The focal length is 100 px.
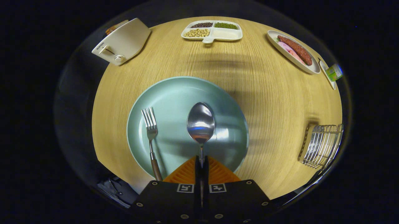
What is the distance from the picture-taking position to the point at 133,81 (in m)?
0.22

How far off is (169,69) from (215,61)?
102mm

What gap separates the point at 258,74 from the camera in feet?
0.53

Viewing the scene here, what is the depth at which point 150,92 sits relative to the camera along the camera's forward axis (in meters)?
0.16

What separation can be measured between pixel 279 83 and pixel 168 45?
0.30 m

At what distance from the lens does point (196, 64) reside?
0.614 ft

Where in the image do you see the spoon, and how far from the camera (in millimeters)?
(201, 122), 153 millimeters

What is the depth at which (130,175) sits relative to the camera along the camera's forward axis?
20.0 cm

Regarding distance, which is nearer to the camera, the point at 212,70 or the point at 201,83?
the point at 201,83

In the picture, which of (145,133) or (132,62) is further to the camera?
(132,62)

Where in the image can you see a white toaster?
(122,41)

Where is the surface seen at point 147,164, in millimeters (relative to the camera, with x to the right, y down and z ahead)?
(-105, 109, 156)

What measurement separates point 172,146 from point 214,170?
9.9 cm

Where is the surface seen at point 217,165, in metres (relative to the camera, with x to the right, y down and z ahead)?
(0.020, 0.071, 0.112)

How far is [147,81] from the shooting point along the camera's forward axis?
0.21m

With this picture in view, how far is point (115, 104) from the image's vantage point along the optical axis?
21.9 cm

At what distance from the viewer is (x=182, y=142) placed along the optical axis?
0.17 metres

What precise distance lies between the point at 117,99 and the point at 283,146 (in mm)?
432

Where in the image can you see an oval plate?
(292,51)

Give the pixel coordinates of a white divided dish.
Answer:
[212,30]

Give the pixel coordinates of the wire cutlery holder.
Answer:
(321, 144)

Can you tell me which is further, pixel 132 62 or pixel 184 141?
pixel 132 62

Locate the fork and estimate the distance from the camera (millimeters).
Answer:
[151, 137], 170 millimeters
